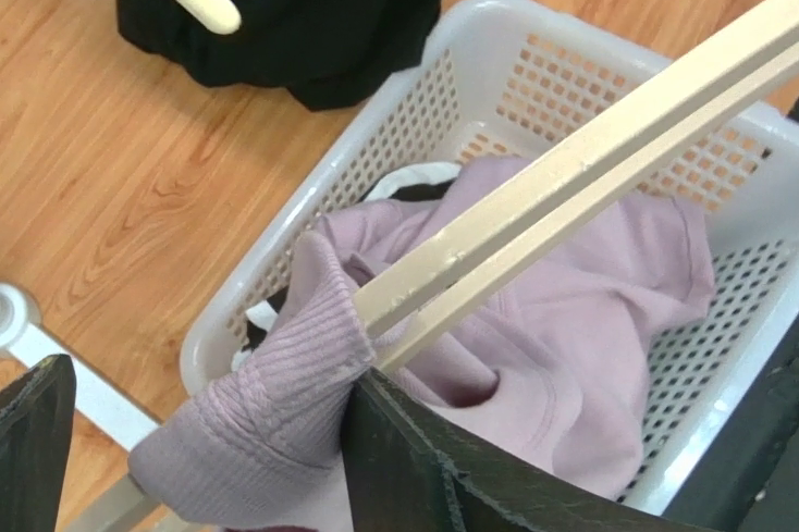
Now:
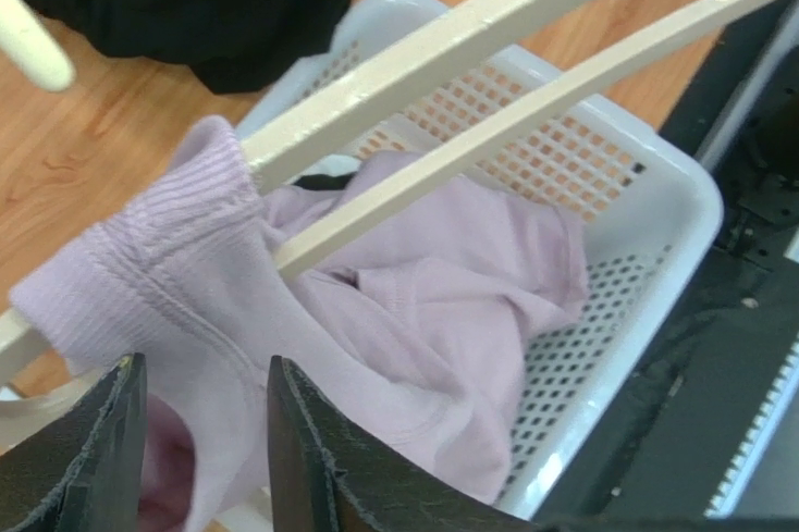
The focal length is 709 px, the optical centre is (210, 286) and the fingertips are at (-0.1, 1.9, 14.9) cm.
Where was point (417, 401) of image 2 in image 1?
[522, 407]
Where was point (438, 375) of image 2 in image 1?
[549, 375]
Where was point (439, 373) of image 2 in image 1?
[551, 373]
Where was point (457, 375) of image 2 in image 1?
[572, 375]
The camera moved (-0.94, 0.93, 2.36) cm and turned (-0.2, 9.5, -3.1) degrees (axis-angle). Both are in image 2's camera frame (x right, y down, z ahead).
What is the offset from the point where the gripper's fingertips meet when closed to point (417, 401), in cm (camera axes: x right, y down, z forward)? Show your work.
Match in image 1: (522, 407)
Lens distortion: small
Corrected for the turn = (522, 407) rotated by (0.2, -9.5, 3.1) degrees = (384, 411)
Parallax in x = 384 - 417 = -33 px
Pixels from centre = 384 - 210 = 174 px
Depth = (focal length * move right - pixels from centre * move ahead) / parallax = (709 * (-0.94) - 174 * 2.36) / (-33) = (-666.46 - 410.64) / (-33) = -1077.1 / (-33) = 32.6 cm
Right of the camera = (x - centre x) * depth / focal length = (417 - 210) * 32.6 / 709 = 9.5 cm
Down from the camera = (y - centre y) * depth / focal length = (401 - 286) * 32.6 / 709 = 5.3 cm
Offset = (right, down, depth) - fingertips = (9.5, 5.3, 32.6) - (-0.1, 1.9, 14.9) = (9.6, 3.4, 17.7) cm
If I closed now, would that point be between the fingertips? no
